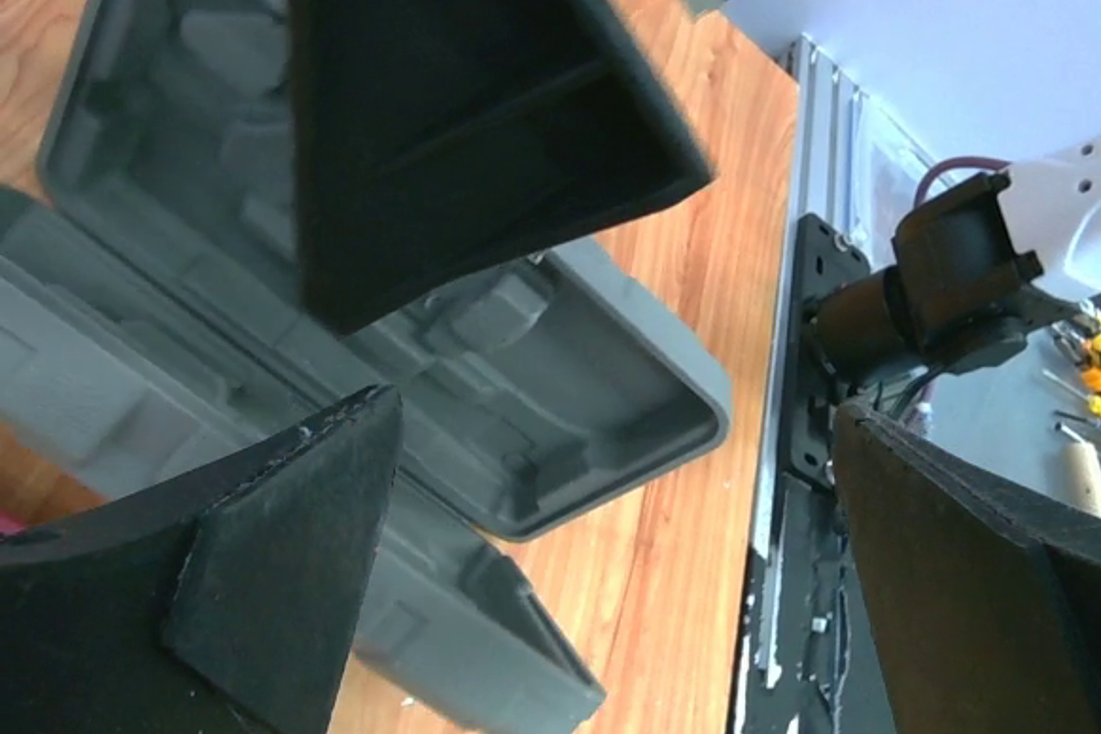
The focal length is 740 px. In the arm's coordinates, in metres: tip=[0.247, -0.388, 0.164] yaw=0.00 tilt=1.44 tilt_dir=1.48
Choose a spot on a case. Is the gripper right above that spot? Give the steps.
Case: at (192, 104)
Where the gripper would land: (362, 549)
Gap right in the image ≈ -0.094 m
Gap up in the image ≈ 0.091 m
Image right, in the arm's axes = (cos(yaw), sin(yaw)) = (cos(0.00), sin(0.00)) = (1.000, 0.000)
Image up, in the arm's axes = (-sin(yaw), cos(yaw)) = (0.000, 1.000)
Move = gap right × image right + gap up × image up = -0.094 × (1.000, 0.000) + 0.091 × (0.000, 1.000) = (-0.094, 0.091) m
New position = tip + move = (0.247, -0.388) + (-0.094, 0.091) = (0.153, -0.297) m
Length of the move = √((-0.094)² + 0.091²) = 0.131 m
Lined up (within 0.02 m)? 0.131 ≥ 0.02, so no
